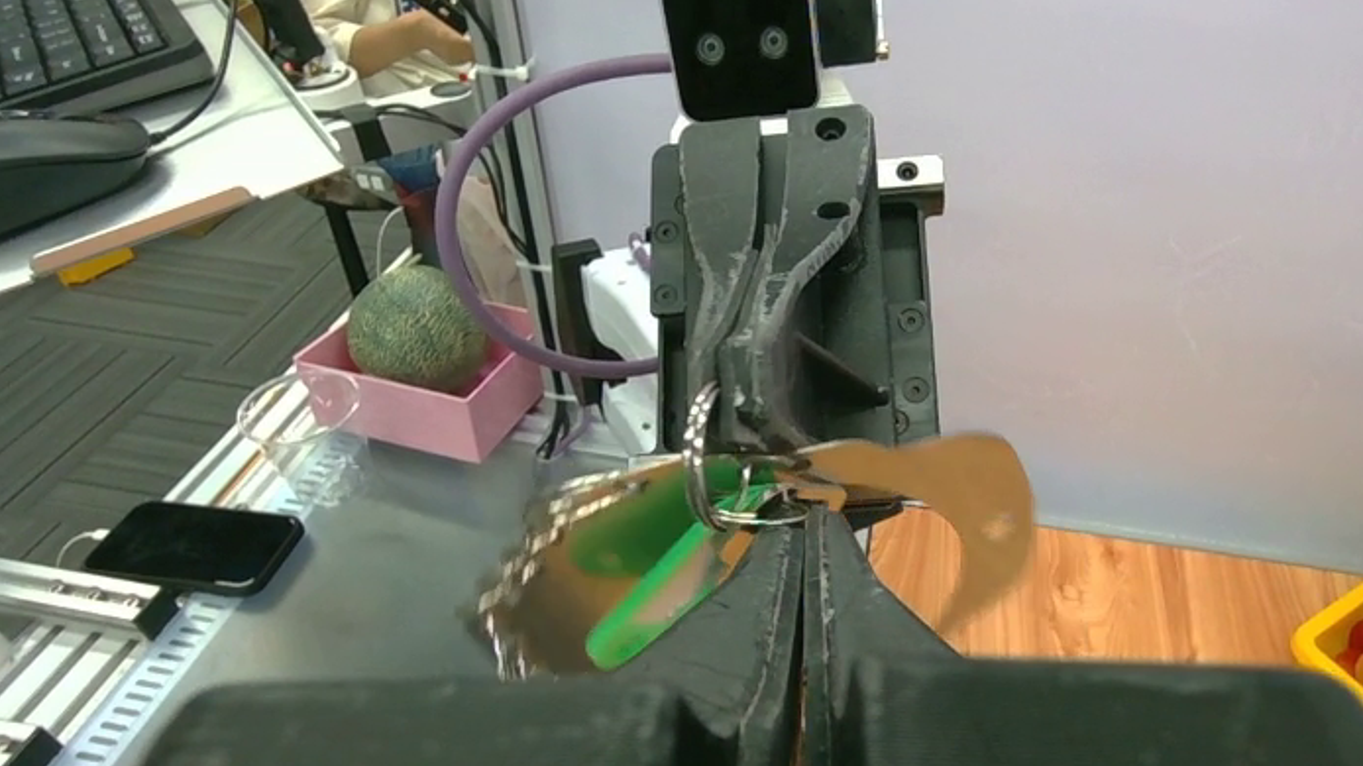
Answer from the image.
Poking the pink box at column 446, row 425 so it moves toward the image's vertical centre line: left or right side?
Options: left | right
left
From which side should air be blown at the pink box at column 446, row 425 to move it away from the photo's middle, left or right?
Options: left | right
right
